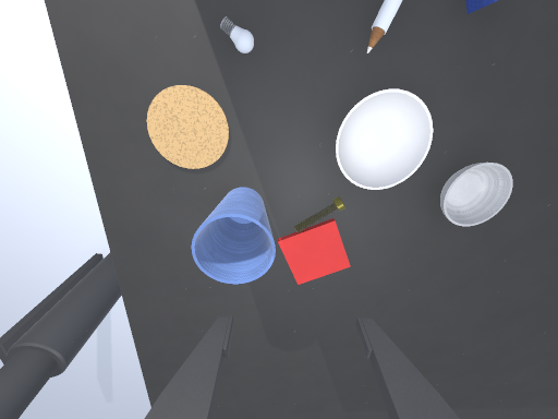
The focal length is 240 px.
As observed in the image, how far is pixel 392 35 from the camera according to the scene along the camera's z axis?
250mm

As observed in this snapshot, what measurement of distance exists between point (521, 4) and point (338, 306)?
0.436 metres

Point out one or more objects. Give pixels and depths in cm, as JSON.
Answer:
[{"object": "cup", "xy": [235, 239], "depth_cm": 29.4}, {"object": "bowl", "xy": [384, 139], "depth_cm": 28.9}, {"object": "coaster", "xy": [187, 127], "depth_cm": 27.3}, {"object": "bolt", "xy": [320, 214], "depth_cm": 31.6}, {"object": "tile", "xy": [314, 251], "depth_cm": 34.7}, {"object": "bulb", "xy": [238, 36], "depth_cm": 22.8}]

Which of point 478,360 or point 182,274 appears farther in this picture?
point 478,360

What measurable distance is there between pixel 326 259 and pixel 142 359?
0.390 m

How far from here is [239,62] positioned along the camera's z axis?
0.253 metres

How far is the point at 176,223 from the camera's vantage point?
326 mm

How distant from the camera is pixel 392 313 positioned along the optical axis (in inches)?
16.50

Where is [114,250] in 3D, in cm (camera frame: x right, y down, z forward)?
(-23.5, 5.9, 33.9)

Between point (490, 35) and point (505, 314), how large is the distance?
462 mm

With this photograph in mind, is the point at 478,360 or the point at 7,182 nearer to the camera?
the point at 478,360

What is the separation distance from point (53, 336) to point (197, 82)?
0.482m

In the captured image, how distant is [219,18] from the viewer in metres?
0.236

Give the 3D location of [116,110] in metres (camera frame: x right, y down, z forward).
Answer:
(-0.183, -0.111, 0.266)

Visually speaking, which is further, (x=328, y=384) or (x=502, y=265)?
(x=328, y=384)

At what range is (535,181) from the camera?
0.328m

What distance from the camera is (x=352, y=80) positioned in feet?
0.869

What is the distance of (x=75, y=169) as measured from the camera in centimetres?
111.7
